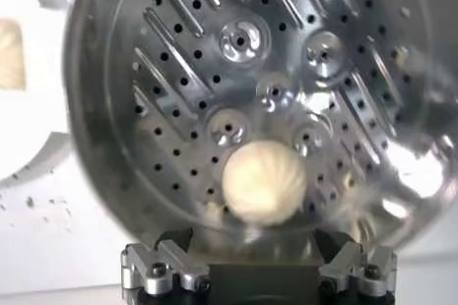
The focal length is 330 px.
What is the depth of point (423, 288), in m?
0.490
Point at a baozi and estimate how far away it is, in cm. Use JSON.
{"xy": [263, 179], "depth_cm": 26.3}
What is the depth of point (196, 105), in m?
0.279
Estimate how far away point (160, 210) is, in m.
0.286
